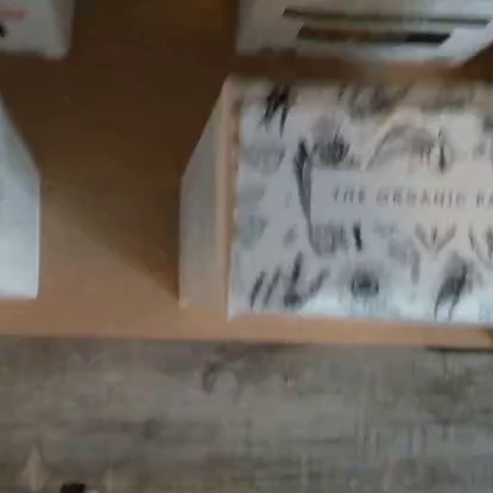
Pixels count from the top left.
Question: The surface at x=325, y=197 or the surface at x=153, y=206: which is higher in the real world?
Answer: surface at x=325, y=197

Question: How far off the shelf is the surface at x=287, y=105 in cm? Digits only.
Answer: 18.7

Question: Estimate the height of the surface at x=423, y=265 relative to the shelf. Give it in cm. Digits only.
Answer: 18.8

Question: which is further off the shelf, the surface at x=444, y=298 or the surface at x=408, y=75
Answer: surface at x=444, y=298

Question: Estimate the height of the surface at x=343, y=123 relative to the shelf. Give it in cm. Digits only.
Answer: 18.8

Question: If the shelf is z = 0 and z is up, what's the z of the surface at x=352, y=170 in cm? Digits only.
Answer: 18.8

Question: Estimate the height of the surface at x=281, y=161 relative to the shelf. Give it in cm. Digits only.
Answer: 18.8

